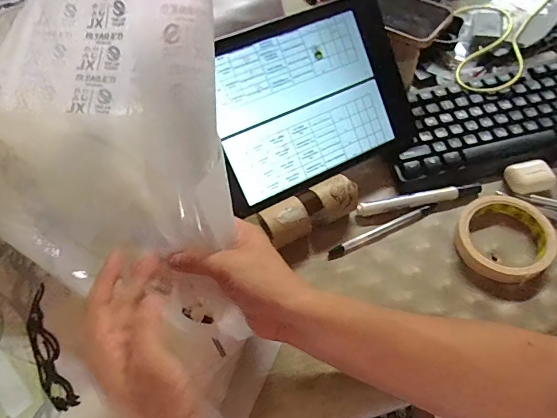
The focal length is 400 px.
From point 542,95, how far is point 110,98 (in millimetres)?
493

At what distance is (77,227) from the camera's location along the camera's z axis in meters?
0.35

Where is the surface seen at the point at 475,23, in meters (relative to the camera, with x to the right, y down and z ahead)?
(0.288, -0.269, 0.597)

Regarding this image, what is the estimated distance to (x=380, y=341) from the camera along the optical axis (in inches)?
11.49

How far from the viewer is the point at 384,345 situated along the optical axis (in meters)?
0.29

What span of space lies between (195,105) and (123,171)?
0.271 feet

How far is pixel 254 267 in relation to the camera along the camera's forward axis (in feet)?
1.02

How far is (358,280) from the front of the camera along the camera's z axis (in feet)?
1.32

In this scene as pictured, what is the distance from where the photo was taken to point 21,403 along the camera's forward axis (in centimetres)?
34.6

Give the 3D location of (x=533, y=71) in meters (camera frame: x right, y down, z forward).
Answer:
(0.330, -0.176, 0.519)

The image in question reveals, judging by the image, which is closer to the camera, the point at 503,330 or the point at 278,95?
the point at 503,330

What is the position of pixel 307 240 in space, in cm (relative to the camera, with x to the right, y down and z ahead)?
(3.1, 3.4, 43.0)

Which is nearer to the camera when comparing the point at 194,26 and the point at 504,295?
the point at 194,26

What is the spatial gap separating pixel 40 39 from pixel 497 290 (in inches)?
19.64

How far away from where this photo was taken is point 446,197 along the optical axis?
447 millimetres

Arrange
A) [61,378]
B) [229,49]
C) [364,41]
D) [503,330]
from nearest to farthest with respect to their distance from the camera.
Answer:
[503,330] < [61,378] < [229,49] < [364,41]

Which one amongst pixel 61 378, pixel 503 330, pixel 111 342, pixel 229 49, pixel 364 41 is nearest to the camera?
pixel 111 342

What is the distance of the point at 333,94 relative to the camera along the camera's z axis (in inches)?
17.21

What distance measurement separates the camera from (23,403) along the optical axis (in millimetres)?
347

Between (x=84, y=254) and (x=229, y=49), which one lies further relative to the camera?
(x=229, y=49)

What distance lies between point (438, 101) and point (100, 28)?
0.38 metres

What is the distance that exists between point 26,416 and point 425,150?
0.48 metres

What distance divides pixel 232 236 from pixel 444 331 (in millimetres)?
189
